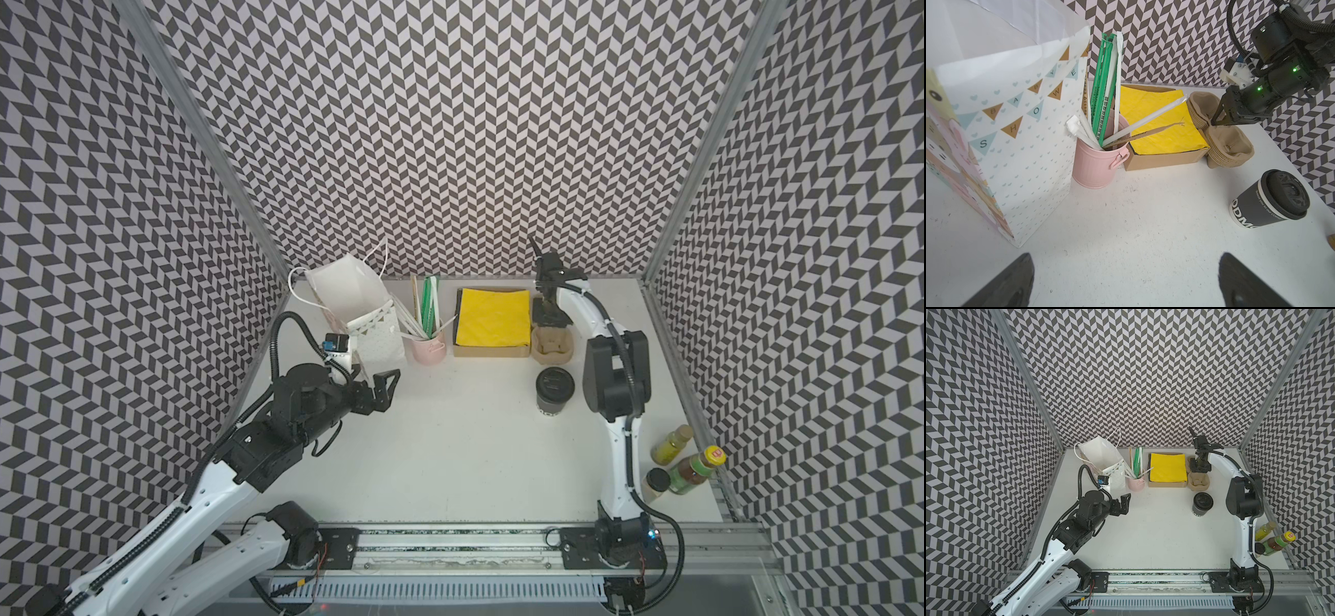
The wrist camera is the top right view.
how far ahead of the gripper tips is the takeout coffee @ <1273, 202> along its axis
About 200 mm
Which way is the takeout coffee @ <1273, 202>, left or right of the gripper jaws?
Right
